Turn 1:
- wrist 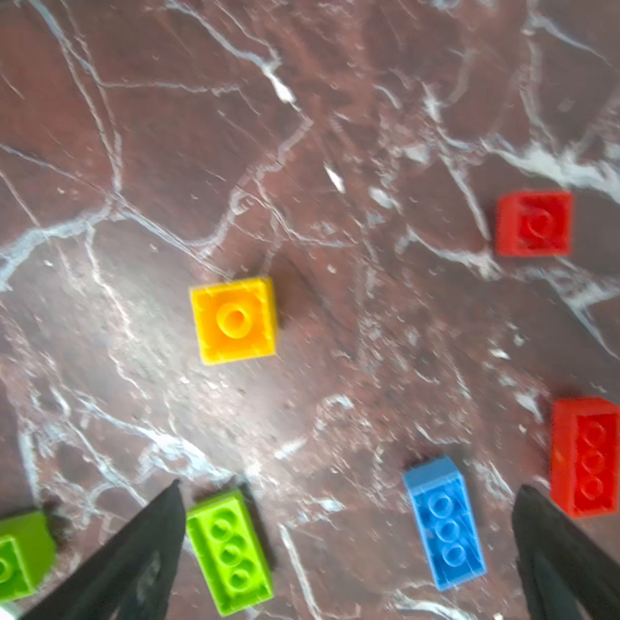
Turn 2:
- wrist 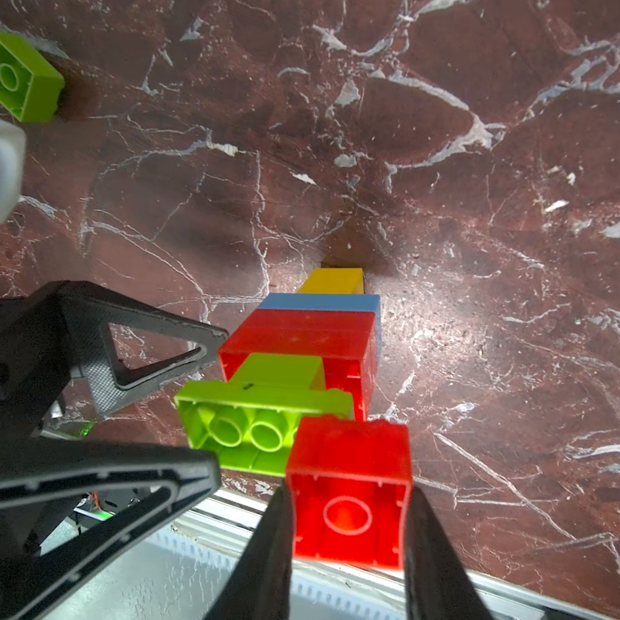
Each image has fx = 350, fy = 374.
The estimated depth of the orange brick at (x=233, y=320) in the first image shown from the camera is 0.161 meters.
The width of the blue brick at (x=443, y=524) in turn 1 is 0.034 meters.
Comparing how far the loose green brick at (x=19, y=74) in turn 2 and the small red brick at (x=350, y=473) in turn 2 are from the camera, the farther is the loose green brick.
